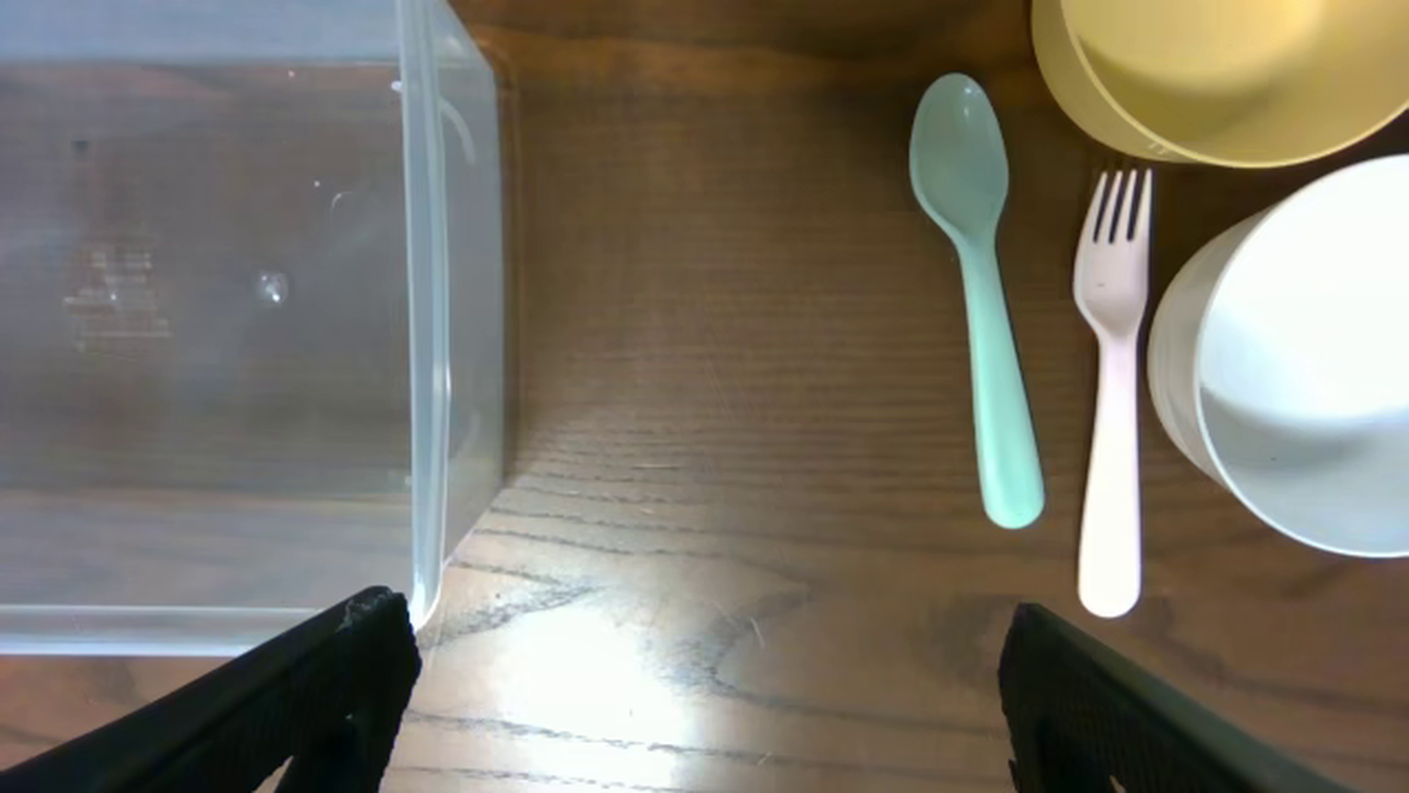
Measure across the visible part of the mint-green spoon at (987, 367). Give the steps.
True size ≈ 16.1 cm
Edge pixels: (945, 75), (1010, 527)
Apparent size = √((1010 − 945)² + (527 − 75)²) = 457 px
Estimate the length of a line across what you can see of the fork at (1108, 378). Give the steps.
True size ≈ 16.0 cm
Edge pixels: (1101, 615), (1115, 175)
Apparent size = √((1115 − 1101)² + (615 − 175)²) = 440 px
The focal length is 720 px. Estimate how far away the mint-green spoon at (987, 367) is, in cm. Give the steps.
Depth = focal length × true size / apparent size = 720 × 16.1 / 457 = 25.4 cm
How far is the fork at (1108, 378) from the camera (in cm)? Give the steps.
Depth = focal length × true size / apparent size = 720 × 16.0 / 440 = 26.2 cm
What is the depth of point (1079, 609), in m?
0.27
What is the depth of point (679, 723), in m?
0.28
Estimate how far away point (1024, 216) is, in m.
0.25
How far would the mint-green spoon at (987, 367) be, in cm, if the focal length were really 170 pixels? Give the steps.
Depth = focal length × true size / apparent size = 170 × 16.1 / 457 = 6.0 cm
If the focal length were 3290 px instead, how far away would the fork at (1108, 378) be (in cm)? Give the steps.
Depth = focal length × true size / apparent size = 3290 × 16.0 / 440 = 119.6 cm
